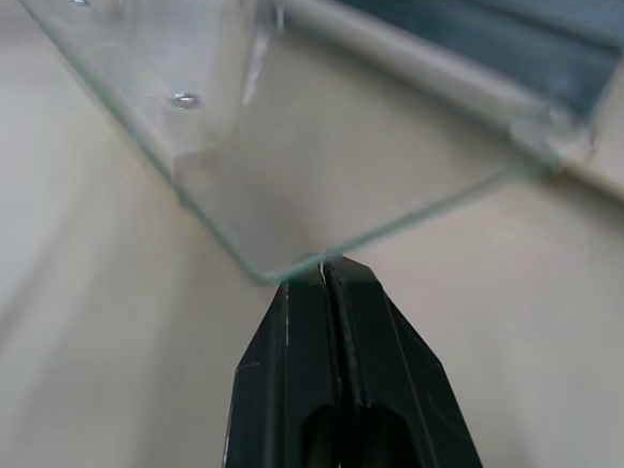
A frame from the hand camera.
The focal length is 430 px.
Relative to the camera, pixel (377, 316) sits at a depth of 2.7 in.
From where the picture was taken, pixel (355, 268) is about 3.2 in away.
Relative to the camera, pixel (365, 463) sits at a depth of 2.4 in.
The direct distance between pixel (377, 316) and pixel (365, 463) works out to 0.8 in.
